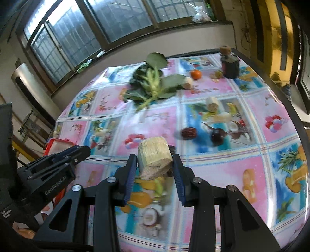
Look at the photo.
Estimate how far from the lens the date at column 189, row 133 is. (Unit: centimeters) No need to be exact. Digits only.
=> 18
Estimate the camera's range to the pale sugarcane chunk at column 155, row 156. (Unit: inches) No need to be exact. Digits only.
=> 4
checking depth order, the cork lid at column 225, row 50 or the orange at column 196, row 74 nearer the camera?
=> cork lid
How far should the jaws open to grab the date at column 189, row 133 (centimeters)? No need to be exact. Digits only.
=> 3
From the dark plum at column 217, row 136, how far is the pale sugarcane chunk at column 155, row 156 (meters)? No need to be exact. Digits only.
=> 0.11
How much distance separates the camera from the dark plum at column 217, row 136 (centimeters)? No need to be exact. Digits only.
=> 16
